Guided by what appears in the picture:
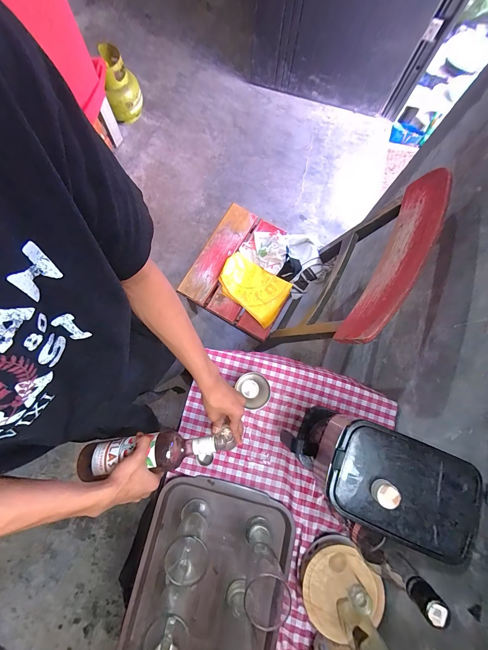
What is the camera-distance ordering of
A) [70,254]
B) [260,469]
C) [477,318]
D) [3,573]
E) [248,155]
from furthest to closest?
[248,155], [3,573], [260,469], [477,318], [70,254]

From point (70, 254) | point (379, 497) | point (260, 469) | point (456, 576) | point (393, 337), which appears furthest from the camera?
point (393, 337)

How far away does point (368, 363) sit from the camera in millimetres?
860

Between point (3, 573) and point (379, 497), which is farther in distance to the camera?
point (3, 573)

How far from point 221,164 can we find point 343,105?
73.4 cm

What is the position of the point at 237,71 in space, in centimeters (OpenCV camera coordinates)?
(-4.8, -165.7, 173.4)

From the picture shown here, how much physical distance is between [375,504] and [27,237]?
490 millimetres

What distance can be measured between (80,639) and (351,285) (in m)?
1.831

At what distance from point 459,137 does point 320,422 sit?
0.782 meters

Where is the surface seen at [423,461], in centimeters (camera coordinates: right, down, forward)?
(24.8, 18.9, 37.5)

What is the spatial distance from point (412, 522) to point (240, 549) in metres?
0.382

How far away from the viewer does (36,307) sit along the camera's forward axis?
0.692 feet

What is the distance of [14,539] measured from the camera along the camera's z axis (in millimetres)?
1096

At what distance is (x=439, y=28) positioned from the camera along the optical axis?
3.474 ft

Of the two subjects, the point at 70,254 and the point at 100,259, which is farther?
the point at 100,259

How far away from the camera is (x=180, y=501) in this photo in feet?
1.902

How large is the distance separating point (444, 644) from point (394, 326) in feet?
1.936

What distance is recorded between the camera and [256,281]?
0.928 m

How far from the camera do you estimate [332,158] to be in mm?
1479

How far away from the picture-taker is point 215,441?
1.637ft

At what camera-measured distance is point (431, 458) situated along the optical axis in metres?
0.376

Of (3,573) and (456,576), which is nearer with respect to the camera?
(456,576)

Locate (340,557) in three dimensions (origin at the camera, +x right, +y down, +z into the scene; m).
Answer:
(0.186, 0.457, 0.522)
